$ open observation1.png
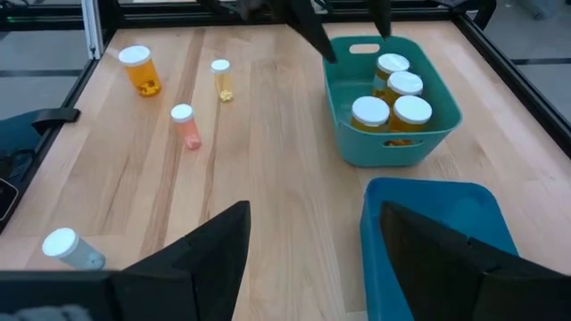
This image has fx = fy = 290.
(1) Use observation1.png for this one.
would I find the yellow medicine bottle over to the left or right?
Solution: right
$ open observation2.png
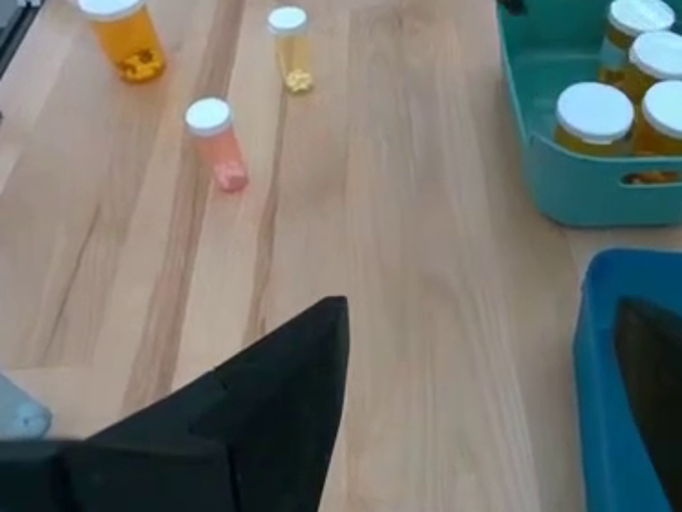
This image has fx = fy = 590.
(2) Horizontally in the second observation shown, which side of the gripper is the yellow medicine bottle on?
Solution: right
